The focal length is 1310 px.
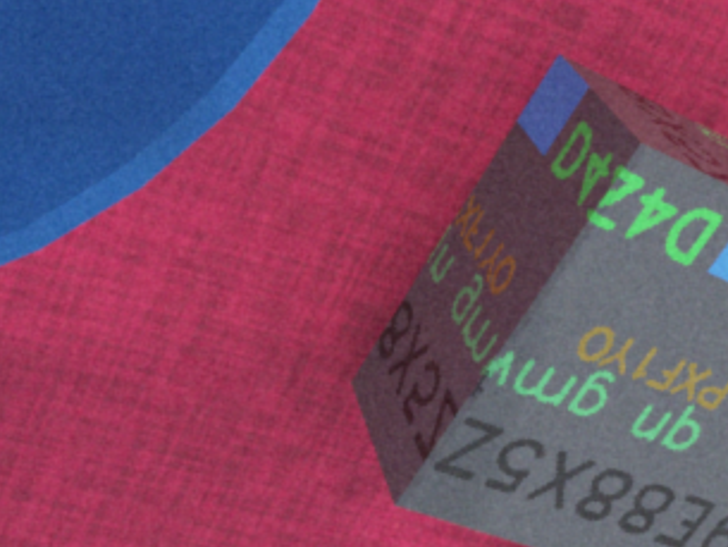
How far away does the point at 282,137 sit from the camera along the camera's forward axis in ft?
0.637

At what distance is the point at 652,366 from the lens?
18.9cm

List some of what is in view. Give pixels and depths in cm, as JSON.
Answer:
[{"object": "box", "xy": [648, 345], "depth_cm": 18.7}]

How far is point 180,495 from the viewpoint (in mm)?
225

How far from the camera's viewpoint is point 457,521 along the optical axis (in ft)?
0.646

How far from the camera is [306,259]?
0.206 m

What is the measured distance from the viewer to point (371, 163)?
20.0cm

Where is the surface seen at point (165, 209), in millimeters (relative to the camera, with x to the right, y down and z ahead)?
(-30, -10, 196)

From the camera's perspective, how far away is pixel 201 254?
0.202 meters

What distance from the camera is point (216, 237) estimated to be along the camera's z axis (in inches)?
7.90
